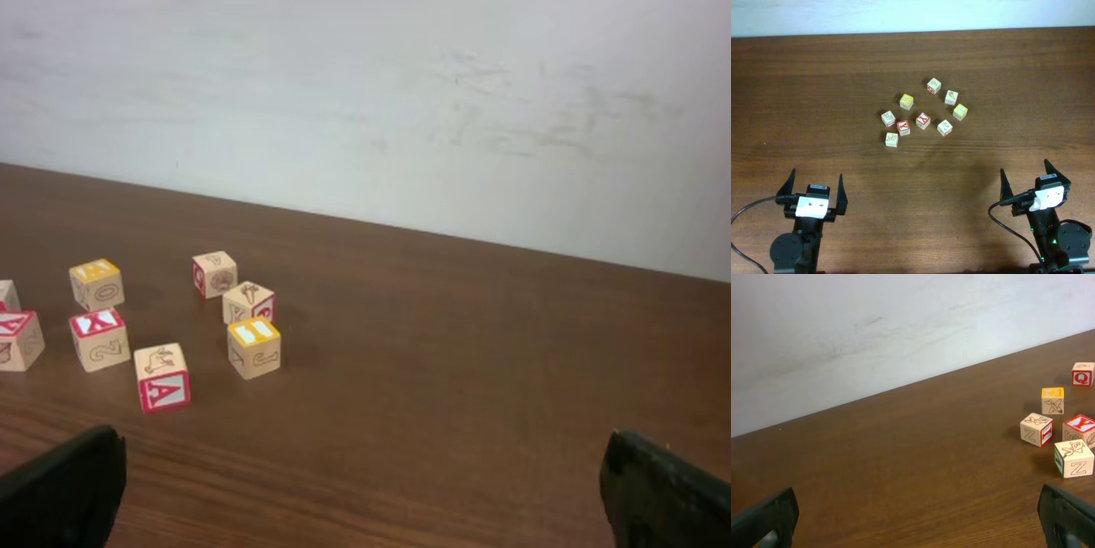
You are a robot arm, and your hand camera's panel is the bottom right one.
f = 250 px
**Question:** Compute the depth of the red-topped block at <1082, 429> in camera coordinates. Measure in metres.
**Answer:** 0.298

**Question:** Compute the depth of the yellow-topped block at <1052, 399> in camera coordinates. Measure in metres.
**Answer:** 0.368

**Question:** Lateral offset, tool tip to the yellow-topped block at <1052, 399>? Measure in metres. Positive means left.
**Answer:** -0.201

